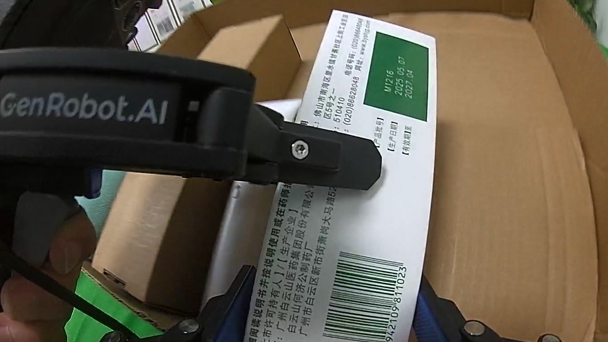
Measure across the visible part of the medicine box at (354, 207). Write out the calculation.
Real size: about 6.4 cm
Opposite edges: (276, 190), (428, 223)
Size in the image = sqrt((428 - 276)^2 + (223 - 190)^2) = 156 px
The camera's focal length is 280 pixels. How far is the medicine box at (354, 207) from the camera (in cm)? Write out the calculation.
Depth = focal length * real size / size in the image = 280 * 6.4 / 156 = 11.5 cm
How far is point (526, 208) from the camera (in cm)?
14.0
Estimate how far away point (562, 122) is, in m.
0.152
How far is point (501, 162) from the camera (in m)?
0.158
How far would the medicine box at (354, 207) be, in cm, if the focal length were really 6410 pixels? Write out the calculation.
Depth = focal length * real size / size in the image = 6410 * 6.4 / 156 = 263.0 cm
